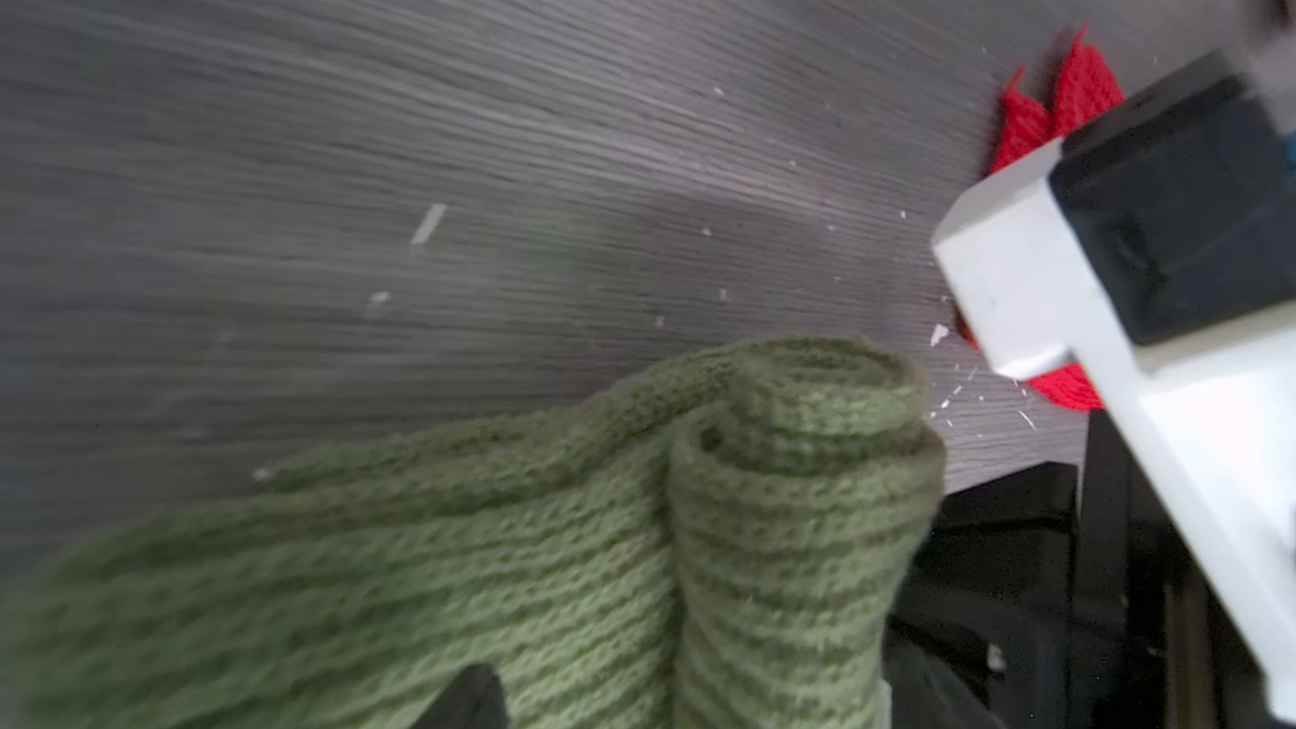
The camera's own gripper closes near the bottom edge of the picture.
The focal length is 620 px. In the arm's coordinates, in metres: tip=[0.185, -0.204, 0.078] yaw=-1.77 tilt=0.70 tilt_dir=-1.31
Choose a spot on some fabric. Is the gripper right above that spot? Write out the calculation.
Fabric: at (659, 545)
Going straight down, the gripper lands at: (581, 602)
Error right in the picture ≈ 0.017 m
Error up in the picture ≈ 0.007 m
Picture right, in the arm's axes = (cos(yaw), sin(yaw)) = (cos(-1.77), sin(-1.77)) = (-0.198, -0.980)
Picture up, in the arm's axes = (-sin(yaw), cos(yaw)) = (0.980, -0.198)
Move = error right × picture right + error up × picture up = 0.017 × (-0.198, -0.980) + 0.007 × (0.980, -0.198) = (0.003, -0.018) m
Goal = tip + move = (0.185, -0.204) + (0.003, -0.018) = (0.188, -0.222) m
Distance to move = √(0.003² + (-0.018)²) = 0.018 m
Lined up (within 0.02 m)? 0.018 < 0.02, so yes
